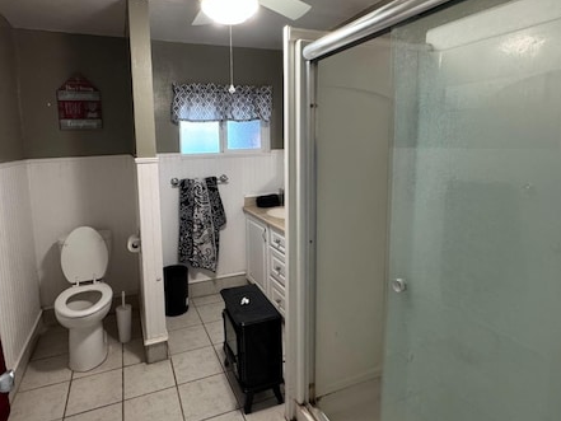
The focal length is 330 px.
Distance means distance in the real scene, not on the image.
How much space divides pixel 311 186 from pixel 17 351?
2.08 metres

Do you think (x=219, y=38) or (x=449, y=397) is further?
(x=219, y=38)

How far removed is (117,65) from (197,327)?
88.0 inches

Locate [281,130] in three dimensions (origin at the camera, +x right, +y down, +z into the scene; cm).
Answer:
(-1, -83, 331)

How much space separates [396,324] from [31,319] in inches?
96.0

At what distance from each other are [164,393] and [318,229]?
1.35 m

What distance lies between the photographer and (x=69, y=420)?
5.82 ft

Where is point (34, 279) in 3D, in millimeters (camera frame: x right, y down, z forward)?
(-1890, 521, 2395)

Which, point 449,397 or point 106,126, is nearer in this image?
point 449,397

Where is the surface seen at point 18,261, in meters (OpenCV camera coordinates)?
(-1.76, 0.34, 2.06)

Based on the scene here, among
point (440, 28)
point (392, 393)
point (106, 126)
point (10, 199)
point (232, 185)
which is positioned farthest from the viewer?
point (232, 185)

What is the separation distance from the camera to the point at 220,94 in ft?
9.52

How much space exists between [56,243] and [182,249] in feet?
3.32

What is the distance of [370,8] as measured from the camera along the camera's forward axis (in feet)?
7.55

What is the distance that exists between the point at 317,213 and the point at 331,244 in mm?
174

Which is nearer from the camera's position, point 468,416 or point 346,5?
point 468,416

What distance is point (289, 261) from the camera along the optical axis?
5.68 ft

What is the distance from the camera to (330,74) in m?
1.54

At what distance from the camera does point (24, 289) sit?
7.08ft

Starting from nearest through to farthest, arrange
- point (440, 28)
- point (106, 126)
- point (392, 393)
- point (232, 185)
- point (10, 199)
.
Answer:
1. point (440, 28)
2. point (392, 393)
3. point (10, 199)
4. point (106, 126)
5. point (232, 185)

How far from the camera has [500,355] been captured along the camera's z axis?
3.72 feet

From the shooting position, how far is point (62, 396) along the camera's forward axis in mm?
1928

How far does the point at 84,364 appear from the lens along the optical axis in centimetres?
213
